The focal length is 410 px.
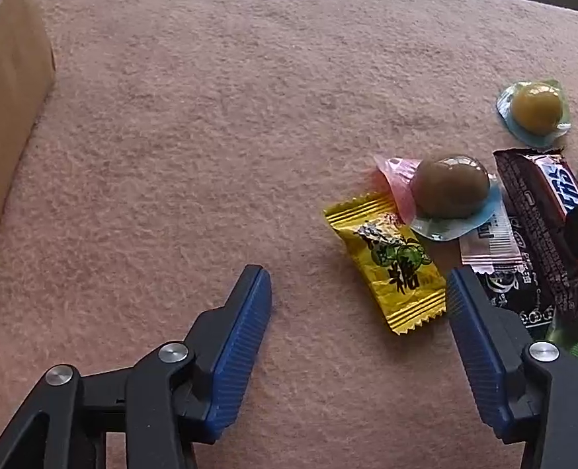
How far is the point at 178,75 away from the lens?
0.17 metres

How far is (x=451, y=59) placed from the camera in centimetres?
18.3

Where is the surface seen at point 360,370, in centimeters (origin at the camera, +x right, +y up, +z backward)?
(2.0, -4.2, -11.8)

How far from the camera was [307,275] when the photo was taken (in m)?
0.13

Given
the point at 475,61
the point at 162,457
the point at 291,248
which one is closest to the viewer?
the point at 162,457

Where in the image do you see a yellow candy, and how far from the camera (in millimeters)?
(389, 261), 125 millimeters

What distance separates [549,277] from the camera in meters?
0.12

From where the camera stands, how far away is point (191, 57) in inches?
6.88

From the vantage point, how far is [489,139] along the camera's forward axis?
0.16m

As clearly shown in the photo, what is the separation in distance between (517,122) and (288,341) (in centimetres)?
14.1

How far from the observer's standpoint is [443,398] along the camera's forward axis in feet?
0.37

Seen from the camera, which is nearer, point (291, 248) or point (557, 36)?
point (291, 248)

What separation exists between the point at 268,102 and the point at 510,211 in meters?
0.11

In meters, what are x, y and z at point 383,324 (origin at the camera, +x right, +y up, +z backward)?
(0.029, -0.029, -0.125)

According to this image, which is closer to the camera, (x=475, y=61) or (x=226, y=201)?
(x=226, y=201)

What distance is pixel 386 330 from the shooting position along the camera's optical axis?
12.4 centimetres

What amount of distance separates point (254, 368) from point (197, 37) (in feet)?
0.51

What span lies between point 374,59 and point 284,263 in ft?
0.37
